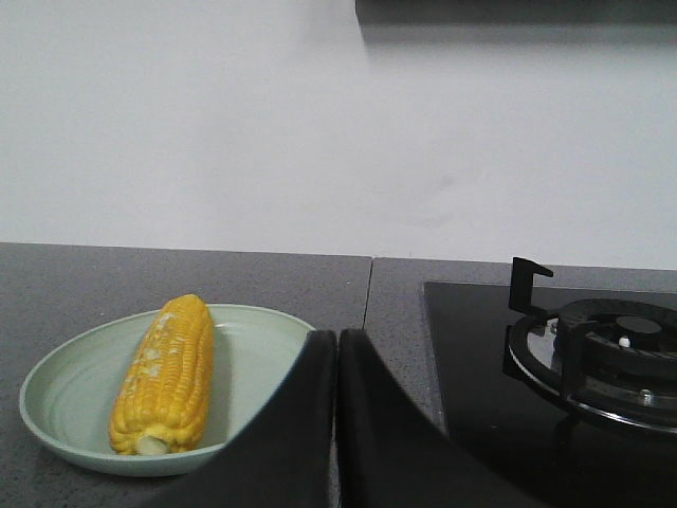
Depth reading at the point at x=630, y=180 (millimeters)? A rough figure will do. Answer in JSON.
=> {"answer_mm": 608}
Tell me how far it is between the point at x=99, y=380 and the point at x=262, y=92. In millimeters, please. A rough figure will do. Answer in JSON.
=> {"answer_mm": 401}
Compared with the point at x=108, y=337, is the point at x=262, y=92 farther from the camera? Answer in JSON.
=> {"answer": true}
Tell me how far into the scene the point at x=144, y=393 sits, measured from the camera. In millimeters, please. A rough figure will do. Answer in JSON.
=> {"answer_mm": 293}
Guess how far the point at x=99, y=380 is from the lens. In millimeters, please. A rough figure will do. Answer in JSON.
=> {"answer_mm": 343}
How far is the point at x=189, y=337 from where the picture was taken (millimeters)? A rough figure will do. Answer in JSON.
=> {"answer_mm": 354}
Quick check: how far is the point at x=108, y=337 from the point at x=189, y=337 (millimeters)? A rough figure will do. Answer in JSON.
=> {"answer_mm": 76}
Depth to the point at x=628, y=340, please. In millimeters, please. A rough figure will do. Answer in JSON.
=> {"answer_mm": 359}
